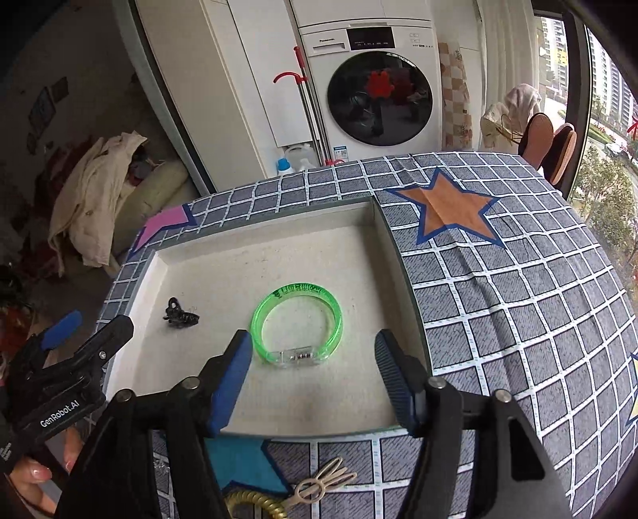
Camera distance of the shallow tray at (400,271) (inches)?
7.3 in.
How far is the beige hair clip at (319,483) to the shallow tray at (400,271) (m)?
0.169 m.
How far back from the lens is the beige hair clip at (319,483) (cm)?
12.1 cm.
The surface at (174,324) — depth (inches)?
9.3 in.
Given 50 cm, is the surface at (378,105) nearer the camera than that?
No.
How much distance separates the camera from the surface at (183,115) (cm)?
74.6 cm.
